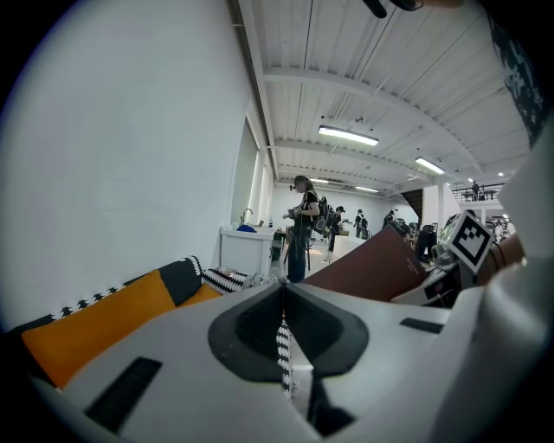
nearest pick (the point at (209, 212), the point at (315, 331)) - The point at (315, 331)
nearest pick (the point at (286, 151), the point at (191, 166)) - The point at (191, 166)
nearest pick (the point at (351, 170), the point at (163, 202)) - The point at (163, 202)
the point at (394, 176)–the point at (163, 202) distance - 583.6 centimeters
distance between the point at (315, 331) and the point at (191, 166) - 94.2 centimeters
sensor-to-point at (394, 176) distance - 363.0 centimeters
